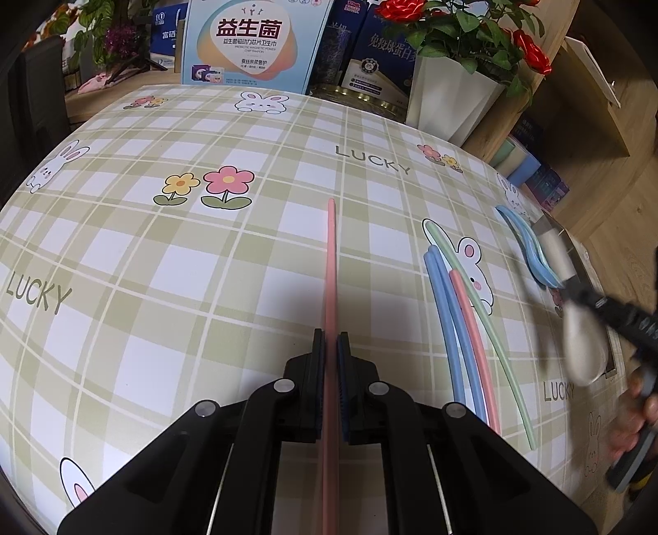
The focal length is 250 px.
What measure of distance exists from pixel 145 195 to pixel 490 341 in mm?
289

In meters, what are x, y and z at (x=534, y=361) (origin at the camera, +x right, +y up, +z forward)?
(0.191, -0.081, 0.164)

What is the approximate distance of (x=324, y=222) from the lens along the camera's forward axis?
18.1 cm

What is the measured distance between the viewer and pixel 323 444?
0.10 meters

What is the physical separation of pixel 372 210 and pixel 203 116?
0.23 meters

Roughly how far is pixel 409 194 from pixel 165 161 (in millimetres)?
238

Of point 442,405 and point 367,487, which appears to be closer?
point 367,487

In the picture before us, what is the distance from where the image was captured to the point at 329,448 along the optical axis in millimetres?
99

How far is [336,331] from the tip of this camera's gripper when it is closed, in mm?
7

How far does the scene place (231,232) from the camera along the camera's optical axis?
154mm

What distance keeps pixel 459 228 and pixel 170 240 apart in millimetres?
256

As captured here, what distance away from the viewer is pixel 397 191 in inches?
9.20

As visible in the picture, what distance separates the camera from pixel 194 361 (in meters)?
0.11

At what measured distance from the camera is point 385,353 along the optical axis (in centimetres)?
13.6

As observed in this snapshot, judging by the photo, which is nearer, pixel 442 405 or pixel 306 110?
pixel 442 405

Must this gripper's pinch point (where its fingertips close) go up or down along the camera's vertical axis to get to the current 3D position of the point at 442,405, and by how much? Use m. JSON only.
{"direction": "down", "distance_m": 0.044}

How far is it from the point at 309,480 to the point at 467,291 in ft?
0.57

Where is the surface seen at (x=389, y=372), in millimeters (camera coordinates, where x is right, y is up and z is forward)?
(35, -55, 130)

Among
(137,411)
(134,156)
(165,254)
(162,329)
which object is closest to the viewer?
(137,411)

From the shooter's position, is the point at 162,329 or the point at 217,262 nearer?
the point at 162,329

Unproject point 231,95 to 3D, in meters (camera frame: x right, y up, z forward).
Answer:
(-0.143, 0.265, 0.288)

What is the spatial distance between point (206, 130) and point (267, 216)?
0.494 feet

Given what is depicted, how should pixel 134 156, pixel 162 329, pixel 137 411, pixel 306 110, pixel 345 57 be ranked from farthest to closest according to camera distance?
1. pixel 345 57
2. pixel 306 110
3. pixel 134 156
4. pixel 162 329
5. pixel 137 411

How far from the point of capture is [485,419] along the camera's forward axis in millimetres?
121

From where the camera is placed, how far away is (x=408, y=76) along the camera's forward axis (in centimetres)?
47.4

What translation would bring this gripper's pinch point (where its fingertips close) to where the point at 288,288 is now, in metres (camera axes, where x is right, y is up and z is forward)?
(-0.022, 0.026, 0.013)

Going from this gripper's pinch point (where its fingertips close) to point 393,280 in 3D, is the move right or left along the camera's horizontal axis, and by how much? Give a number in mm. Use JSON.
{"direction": "right", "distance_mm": 45}
